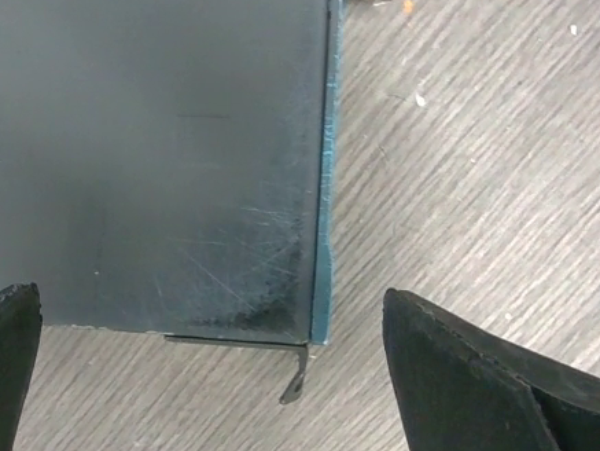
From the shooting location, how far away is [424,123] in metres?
0.20

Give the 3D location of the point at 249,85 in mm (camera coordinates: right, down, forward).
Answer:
(-14, -36, 155)

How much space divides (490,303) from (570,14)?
0.09m

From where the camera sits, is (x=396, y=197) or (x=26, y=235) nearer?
(x=26, y=235)

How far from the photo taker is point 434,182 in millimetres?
202

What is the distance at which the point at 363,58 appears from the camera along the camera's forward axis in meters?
0.20

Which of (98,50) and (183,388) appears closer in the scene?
(98,50)

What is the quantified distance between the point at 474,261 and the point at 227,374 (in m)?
0.09

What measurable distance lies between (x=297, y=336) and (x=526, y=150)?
9.7 cm

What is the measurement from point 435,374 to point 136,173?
0.301ft

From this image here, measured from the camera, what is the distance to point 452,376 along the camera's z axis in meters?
0.11

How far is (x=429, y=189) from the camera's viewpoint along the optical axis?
202mm

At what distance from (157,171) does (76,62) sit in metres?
0.04

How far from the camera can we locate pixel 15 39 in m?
0.15

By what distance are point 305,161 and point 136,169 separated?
0.05 metres

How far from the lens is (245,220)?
0.16m

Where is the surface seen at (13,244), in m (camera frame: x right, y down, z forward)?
(-0.083, 0.005, 0.161)

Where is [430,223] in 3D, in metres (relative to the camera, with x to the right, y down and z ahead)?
(0.042, -0.001, 0.204)

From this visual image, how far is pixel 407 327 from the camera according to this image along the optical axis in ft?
0.44

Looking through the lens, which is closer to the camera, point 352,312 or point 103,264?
point 103,264

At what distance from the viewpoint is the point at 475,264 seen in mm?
206
